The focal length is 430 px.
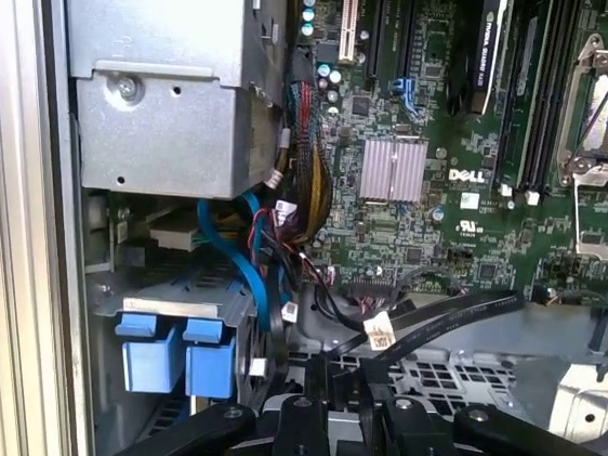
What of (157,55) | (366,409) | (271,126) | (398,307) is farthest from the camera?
(398,307)

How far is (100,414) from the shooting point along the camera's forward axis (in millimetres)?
215

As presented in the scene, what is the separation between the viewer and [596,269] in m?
0.32

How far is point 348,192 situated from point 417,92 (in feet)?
0.27

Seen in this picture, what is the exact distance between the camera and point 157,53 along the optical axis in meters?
0.16

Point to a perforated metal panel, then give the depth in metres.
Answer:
(461,375), 0.330 metres

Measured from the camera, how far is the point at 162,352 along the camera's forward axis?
0.653ft

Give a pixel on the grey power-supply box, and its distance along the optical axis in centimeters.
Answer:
(168, 87), 16.7 centimeters

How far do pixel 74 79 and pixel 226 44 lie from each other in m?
0.06

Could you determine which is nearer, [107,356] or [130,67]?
[130,67]

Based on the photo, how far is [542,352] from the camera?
0.35 m

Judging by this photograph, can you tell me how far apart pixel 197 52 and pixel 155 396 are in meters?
0.23

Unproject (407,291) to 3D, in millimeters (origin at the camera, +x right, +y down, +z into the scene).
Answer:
(80, 49, 328)

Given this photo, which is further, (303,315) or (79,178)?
(303,315)

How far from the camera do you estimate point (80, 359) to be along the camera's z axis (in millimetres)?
188

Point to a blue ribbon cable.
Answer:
(228, 250)

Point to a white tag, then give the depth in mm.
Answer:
(379, 333), 209 mm

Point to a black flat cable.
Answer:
(439, 310)

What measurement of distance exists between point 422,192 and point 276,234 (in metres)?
0.12

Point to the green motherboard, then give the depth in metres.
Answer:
(418, 229), 0.319 metres

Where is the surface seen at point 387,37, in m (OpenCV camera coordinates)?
(0.057, -0.129, 0.292)

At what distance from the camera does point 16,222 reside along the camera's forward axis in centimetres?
17.0

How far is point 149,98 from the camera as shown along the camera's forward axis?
0.17m
